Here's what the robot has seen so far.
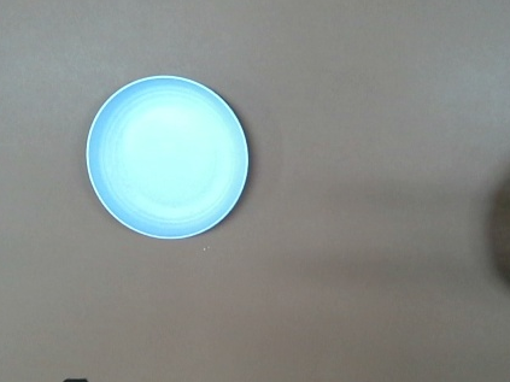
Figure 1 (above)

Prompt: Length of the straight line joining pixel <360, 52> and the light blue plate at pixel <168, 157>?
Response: about 27.0 centimeters

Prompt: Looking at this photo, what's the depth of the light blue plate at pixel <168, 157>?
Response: about 59.8 centimeters

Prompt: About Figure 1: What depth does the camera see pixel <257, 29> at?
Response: about 58.3 centimeters

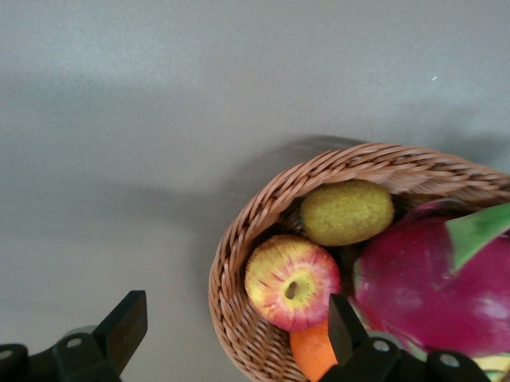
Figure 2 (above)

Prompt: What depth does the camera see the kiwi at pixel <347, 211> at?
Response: about 21.1 centimeters

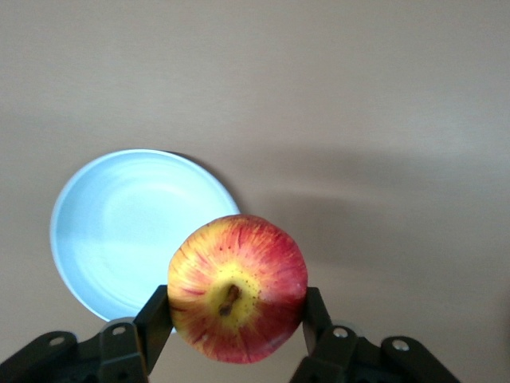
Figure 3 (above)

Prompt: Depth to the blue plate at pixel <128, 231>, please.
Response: about 33.3 centimeters

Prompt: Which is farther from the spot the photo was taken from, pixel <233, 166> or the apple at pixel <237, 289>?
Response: pixel <233, 166>

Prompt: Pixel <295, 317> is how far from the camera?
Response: about 13.8 centimeters

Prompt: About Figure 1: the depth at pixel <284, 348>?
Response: about 63.7 centimeters

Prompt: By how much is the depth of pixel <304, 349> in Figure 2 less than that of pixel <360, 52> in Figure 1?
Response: 34.1 centimeters

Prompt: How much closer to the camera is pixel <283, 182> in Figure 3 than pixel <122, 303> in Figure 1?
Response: 30.6 centimeters

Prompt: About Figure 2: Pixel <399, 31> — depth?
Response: about 23.7 centimeters

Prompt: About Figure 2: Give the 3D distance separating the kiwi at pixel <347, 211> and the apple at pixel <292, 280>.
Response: about 6.3 centimeters

